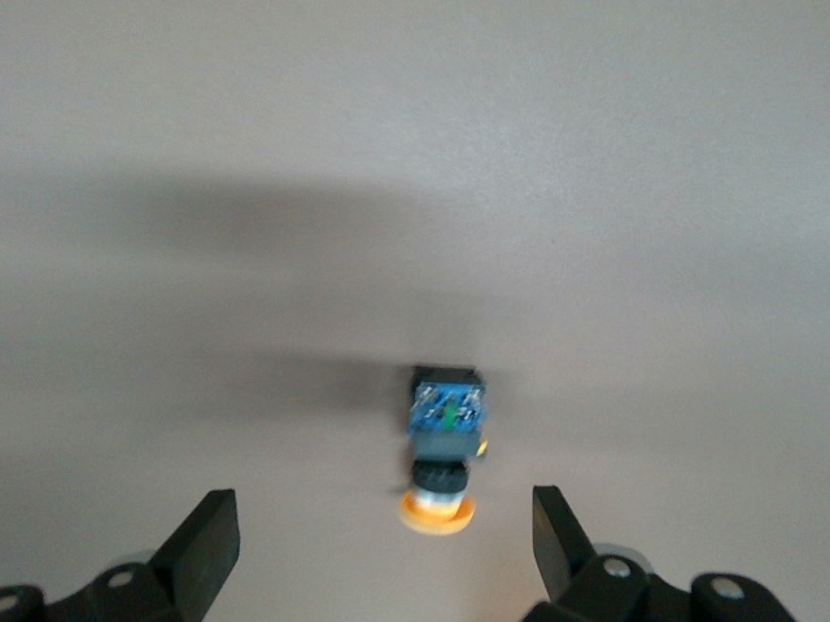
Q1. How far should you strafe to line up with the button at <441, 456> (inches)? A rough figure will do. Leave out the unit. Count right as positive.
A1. 1

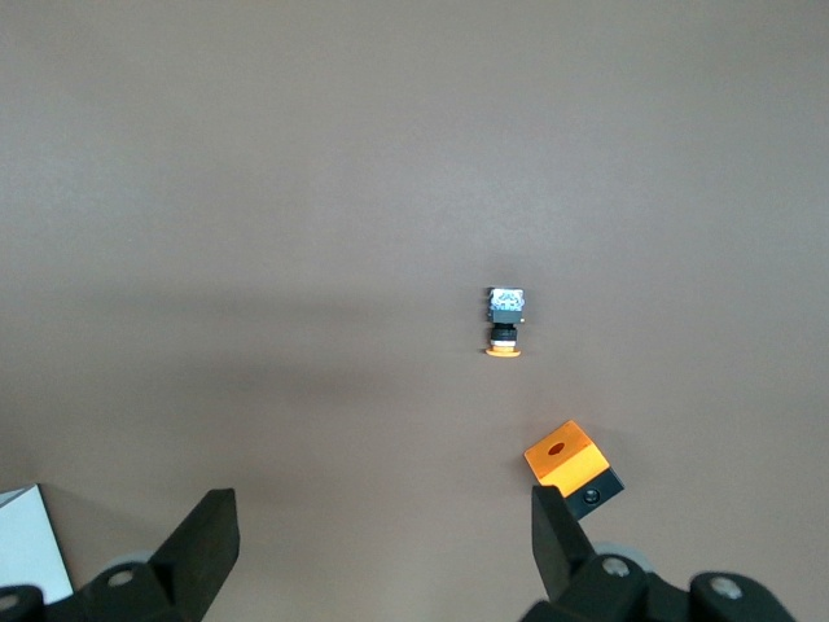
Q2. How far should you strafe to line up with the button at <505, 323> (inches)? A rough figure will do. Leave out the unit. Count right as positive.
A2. 4

